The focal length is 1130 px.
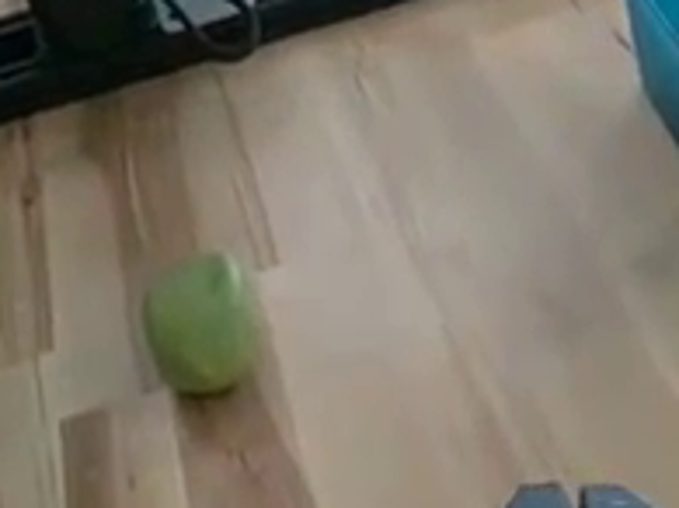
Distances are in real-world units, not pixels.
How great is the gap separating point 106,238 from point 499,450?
0.225m

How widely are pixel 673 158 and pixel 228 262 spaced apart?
0.197 meters

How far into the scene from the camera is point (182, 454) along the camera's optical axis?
1.403 feet

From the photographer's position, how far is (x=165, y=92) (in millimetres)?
609

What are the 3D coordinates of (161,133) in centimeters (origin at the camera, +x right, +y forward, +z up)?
(-8.6, 58.3, 5.9)

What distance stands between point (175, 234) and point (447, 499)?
19.8cm

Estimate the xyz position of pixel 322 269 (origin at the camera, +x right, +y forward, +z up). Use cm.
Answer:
(-0.6, 48.5, -0.7)

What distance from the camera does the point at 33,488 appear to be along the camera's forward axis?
17.02 inches

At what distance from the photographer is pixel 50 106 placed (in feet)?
2.036

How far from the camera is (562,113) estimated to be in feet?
1.722

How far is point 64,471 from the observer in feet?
1.425

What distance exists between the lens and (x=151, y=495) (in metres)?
0.416

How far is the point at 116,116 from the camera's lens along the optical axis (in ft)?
1.977

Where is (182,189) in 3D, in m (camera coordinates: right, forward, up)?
(-0.071, 0.546, 0.029)

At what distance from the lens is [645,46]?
1.593ft
